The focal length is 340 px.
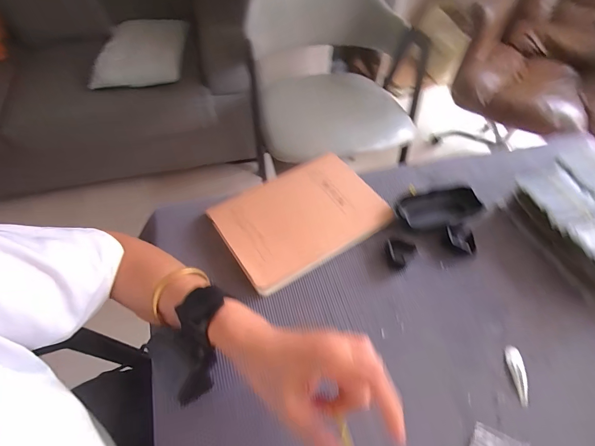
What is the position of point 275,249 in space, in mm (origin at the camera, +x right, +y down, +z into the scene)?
(-26, 31, 393)

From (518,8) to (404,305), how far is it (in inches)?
57.41

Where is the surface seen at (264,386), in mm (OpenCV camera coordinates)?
(-24, 119, 244)

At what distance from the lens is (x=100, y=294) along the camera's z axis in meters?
0.30

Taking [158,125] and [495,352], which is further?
[158,125]

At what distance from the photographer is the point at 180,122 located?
1.20 metres

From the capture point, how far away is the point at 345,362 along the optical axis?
0.784 ft

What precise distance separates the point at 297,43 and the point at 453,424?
112.4cm

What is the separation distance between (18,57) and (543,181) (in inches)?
63.60

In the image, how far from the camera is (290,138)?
1.20 m

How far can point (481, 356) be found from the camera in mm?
340

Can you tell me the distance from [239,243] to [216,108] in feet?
3.18

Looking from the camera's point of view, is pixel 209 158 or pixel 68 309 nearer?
pixel 68 309

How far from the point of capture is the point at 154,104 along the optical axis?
3.868ft

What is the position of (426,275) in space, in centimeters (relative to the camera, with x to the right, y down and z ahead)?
(15.0, 6.1, 39.0)

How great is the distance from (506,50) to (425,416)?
146.3cm

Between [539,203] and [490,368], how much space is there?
20.6cm

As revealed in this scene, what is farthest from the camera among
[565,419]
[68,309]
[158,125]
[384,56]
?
[384,56]

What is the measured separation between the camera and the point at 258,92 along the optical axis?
3.649ft

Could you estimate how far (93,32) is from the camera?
1.21 meters

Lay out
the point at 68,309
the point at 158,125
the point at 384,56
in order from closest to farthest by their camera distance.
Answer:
the point at 68,309
the point at 158,125
the point at 384,56

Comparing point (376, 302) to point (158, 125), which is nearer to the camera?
point (376, 302)

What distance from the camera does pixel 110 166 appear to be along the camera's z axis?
1.27 meters
